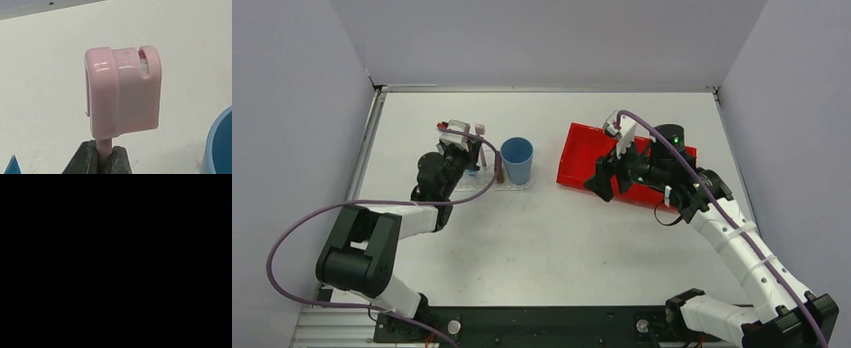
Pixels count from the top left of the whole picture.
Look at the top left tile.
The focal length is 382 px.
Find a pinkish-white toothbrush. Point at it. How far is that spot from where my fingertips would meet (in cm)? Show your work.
Where the fingertips would meet: at (103, 154), depth ≈ 14.9 cm
Pinkish-white toothbrush: at (123, 92), depth ≈ 11.0 cm
Forward = object depth - fingertip depth = 11.0 - 14.9 = -3.9 cm
Right of the fingertips ≈ 0.7 cm
Down from the fingertips ≈ -2.2 cm
Distance = √(forward² + right² + down²) = √((-3.9)² + 0.7² + (-2.2)²) = 4.5 cm
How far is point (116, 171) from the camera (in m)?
0.111
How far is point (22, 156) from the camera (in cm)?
33.0
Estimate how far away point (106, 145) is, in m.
0.128
